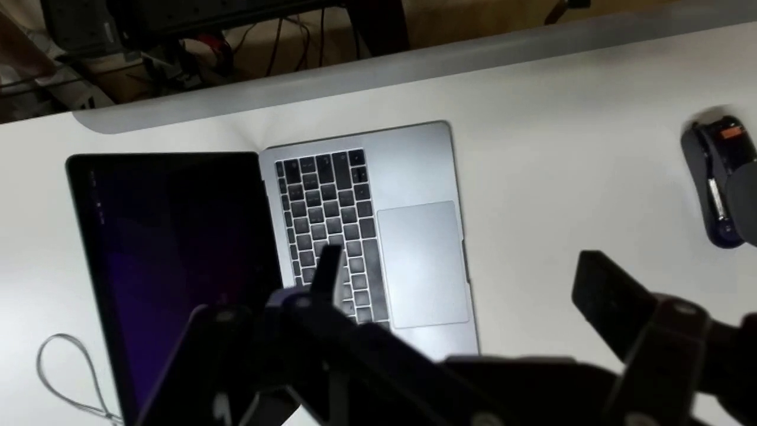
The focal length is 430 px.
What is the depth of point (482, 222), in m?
0.478
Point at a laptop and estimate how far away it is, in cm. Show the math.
Position in the image: (209, 225)
Edge pixels: (94, 291), (460, 217)
Size in pixels = sqrt((460 - 94)**2 + (291 - 217)**2) = 373 px
Physical size ~ 33.9 cm
Depth = focal length * physical size / size in pixels = 430 * 33.9 / 373 = 39.1 cm
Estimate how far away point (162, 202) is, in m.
0.365
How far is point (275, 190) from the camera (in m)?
0.494
